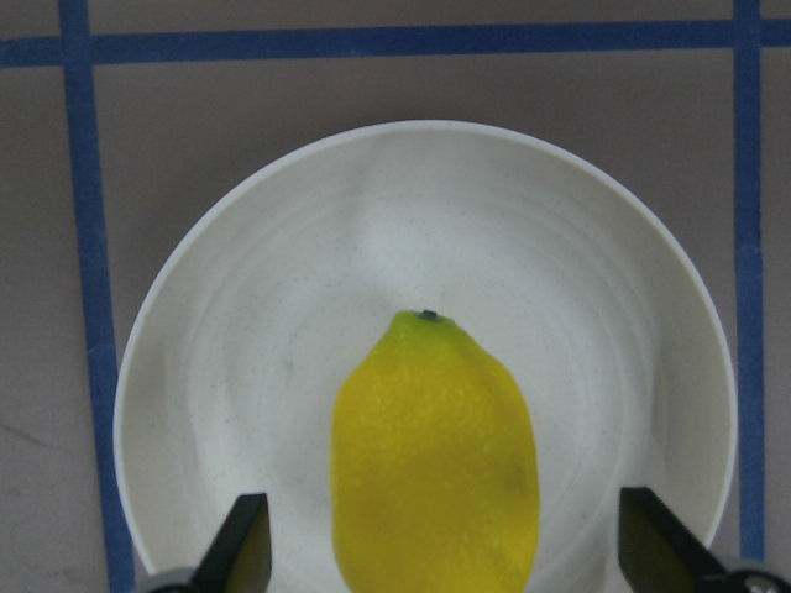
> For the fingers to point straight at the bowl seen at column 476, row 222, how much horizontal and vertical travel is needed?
right by 0.015 m, up by 0.078 m
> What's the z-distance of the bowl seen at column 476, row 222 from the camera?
about 0.196 m
